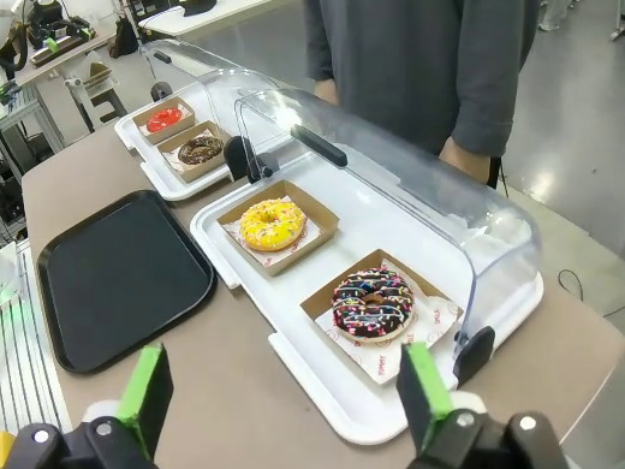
Suppose this photo were printed on window glass so it reads correctly from indoors. Seen from indoors, is the sprinkled chocolate donut @ x=371, y=303 to the right or left of the chocolate-iced donut @ x=201, y=149? Answer: right
To swap the chocolate-iced donut @ x=201, y=149 and the sprinkled chocolate donut @ x=371, y=303, which way should someone at the camera slide the chocolate-iced donut @ x=201, y=149, right or left? Answer: right
Suppose a depth-based mist overlay is applied to the picture. Which of the chocolate-iced donut @ x=201, y=149 or the sprinkled chocolate donut @ x=371, y=303 would be hidden less by the mist? Answer: the sprinkled chocolate donut
Would panning the wrist camera slightly right bring the red-iced donut @ x=166, y=117 nearer the image centre? Answer: no
Of the statements the red-iced donut @ x=166, y=117 is nearer or the sprinkled chocolate donut @ x=371, y=303 is nearer, regarding closeness to the lens, which one holds? Answer: the sprinkled chocolate donut is nearer
Scanning the photo bottom row first and moving up, which gets encountered later, the sprinkled chocolate donut @ x=371, y=303 or the red-iced donut @ x=166, y=117? Answer: the red-iced donut
